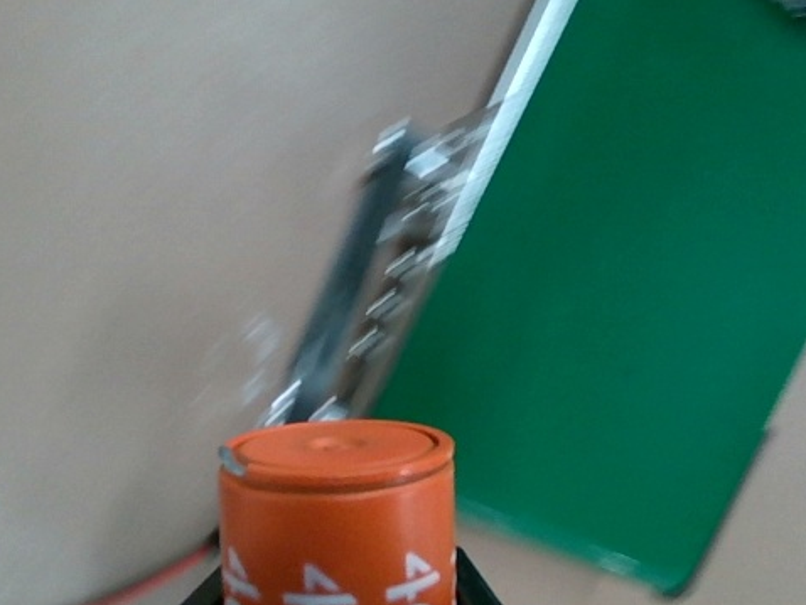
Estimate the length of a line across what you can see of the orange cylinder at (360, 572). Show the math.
Physical span ~ 4.3 cm
Edges: (223, 572), (454, 572)
Span in pixels = 454 - 223 = 231 px
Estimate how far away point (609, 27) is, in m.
0.212
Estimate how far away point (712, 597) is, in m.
0.351
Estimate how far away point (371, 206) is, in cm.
23.4
